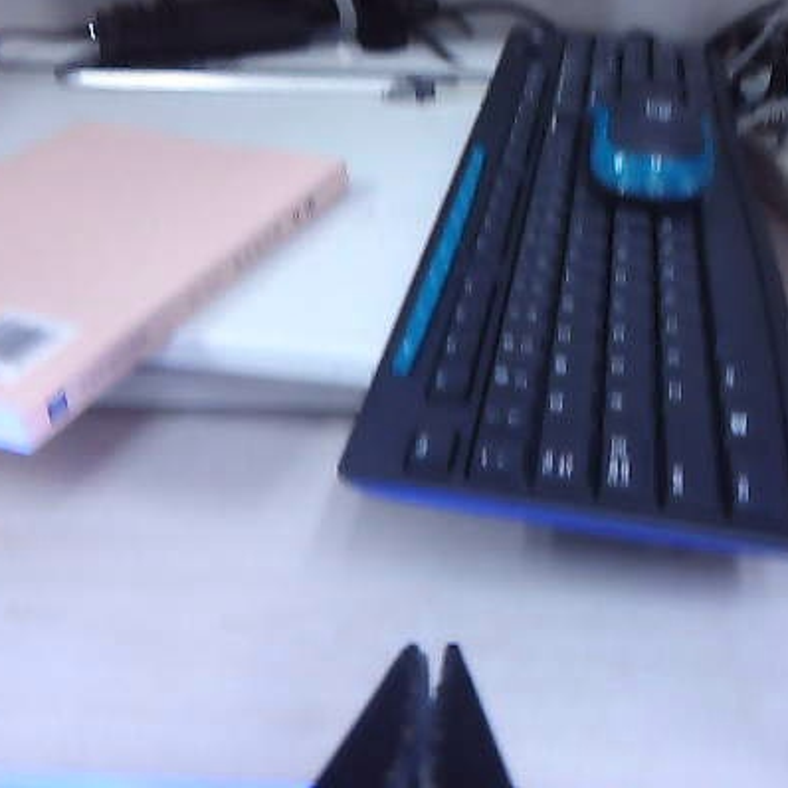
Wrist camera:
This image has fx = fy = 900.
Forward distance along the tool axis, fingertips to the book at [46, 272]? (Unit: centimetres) About 24.1 cm.
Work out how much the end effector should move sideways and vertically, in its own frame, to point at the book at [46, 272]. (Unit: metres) Shift 0.181 m to the left and 0.089 m down.
